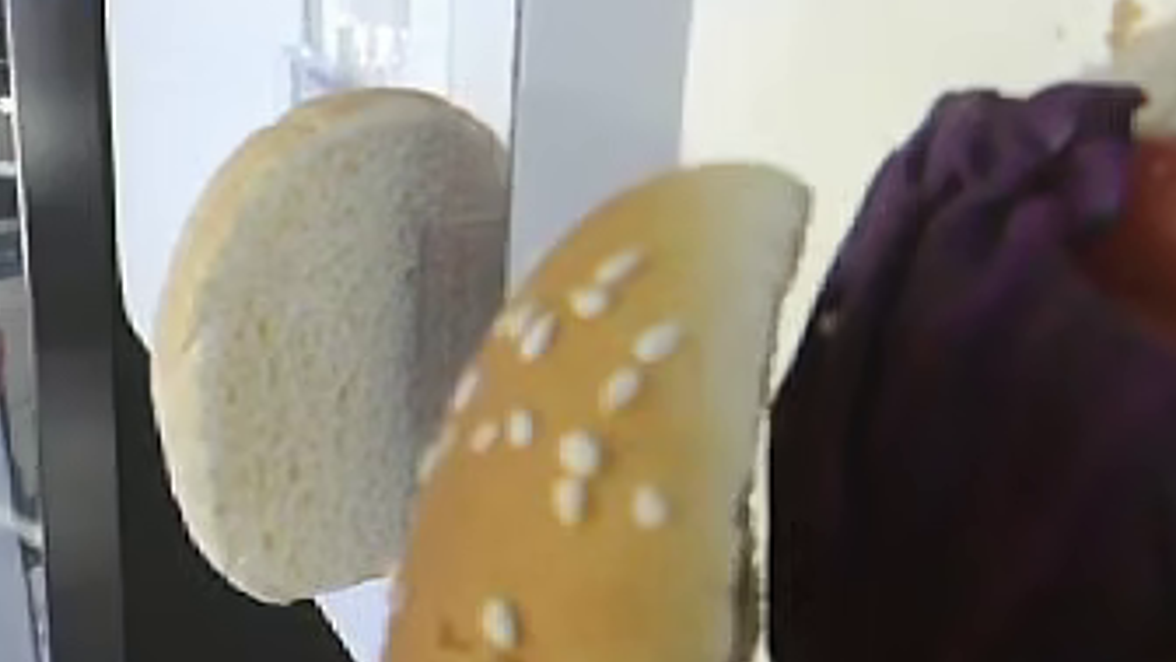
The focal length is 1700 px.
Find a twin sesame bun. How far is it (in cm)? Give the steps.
Position in the image: (341, 260)
Edges: (220, 572), (409, 93)
Span in the image = sqrt((409 - 220)^2 + (572 - 93)^2) = 515 px
True span: about 8.2 cm
Depth = focal length * true span / span in the image = 1700 * 8.2 / 515 = 27.1 cm
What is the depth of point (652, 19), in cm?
25.5
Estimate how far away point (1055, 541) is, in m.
0.121
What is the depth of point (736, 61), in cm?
24.5
